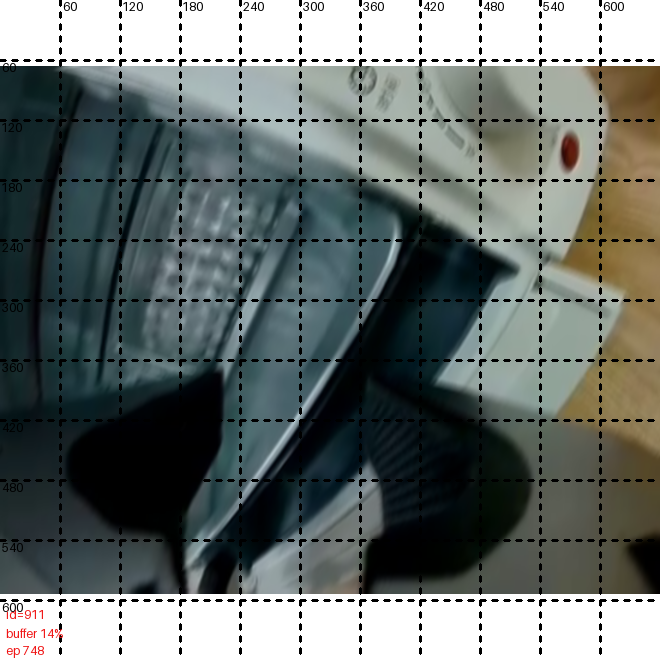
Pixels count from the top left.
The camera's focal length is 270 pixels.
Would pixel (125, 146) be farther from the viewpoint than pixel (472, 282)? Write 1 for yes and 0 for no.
1

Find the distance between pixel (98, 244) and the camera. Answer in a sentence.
Pixel (98, 244) sits about 195 millimeters away.

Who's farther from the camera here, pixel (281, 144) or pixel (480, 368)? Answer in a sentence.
Pixel (480, 368) is the farther one.

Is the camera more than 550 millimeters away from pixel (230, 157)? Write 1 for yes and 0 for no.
0

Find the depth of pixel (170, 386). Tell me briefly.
73 millimeters from the camera.

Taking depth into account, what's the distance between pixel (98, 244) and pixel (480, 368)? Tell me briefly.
Approximately 303 millimeters.

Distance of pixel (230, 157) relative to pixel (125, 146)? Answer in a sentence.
They're about 106 millimeters apart.

